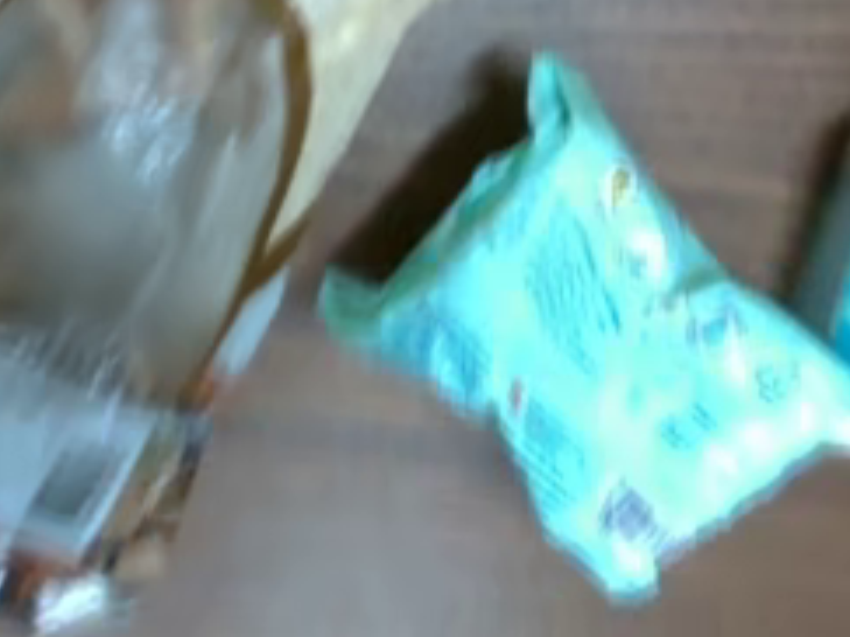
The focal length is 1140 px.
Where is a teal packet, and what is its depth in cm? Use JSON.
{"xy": [522, 281], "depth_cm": 23.1}
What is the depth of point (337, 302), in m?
0.248
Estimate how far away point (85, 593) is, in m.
0.269
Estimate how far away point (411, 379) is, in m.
0.280
